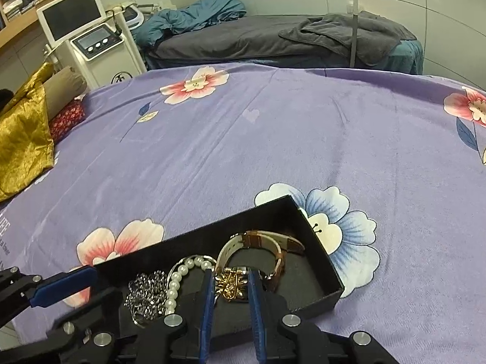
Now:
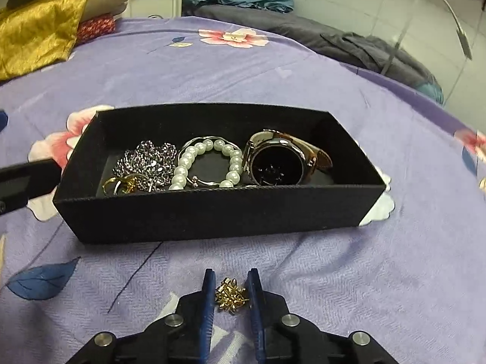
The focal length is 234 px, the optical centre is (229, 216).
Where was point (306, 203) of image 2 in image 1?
hidden
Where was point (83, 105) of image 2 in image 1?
[84, 231]
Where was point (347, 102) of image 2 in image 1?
[321, 128]
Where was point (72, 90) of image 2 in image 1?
[69, 211]
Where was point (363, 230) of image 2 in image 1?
[343, 307]
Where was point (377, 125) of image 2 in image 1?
[358, 144]
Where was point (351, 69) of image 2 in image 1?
[319, 72]
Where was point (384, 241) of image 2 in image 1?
[365, 308]
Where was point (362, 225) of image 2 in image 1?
[343, 299]
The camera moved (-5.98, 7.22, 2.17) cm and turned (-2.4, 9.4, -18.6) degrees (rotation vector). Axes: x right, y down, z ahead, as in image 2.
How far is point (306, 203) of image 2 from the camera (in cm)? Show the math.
Match in image 1: hidden, so can't triangulate
Estimated depth ~ 12.3 cm
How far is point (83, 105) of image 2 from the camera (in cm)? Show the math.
Match in image 1: (84, 231)
Lens distortion: too large to triangulate
Estimated depth ~ 22.2 cm
